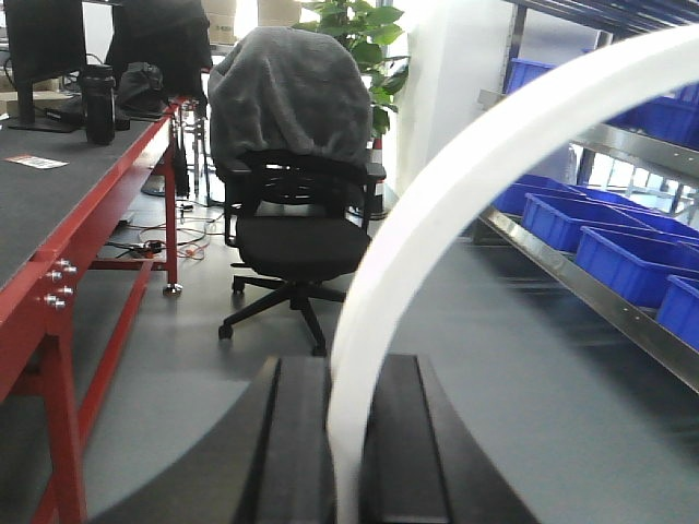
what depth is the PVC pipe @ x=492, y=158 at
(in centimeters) 7.7 cm
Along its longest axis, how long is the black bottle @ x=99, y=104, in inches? 8.2 in
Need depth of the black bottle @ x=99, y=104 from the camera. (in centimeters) 146.1 cm
